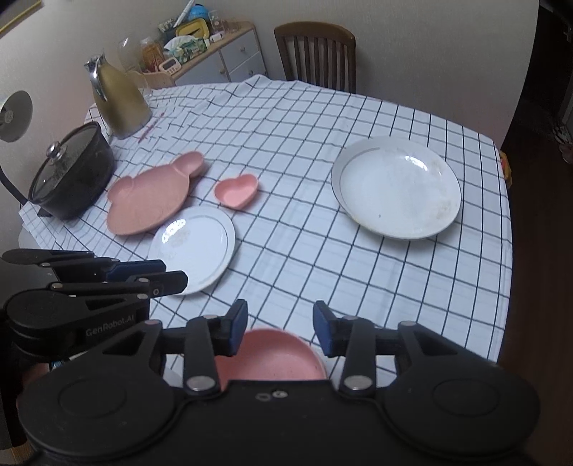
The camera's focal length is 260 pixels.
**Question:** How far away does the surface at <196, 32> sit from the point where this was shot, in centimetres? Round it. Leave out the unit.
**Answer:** 90

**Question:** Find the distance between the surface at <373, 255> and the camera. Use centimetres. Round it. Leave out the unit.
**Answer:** 35

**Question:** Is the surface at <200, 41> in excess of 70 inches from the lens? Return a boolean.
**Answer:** False

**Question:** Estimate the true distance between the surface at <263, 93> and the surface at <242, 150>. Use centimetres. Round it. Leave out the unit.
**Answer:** 23

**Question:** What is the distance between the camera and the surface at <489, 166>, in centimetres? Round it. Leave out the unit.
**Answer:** 38

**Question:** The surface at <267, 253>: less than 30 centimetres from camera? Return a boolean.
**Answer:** False

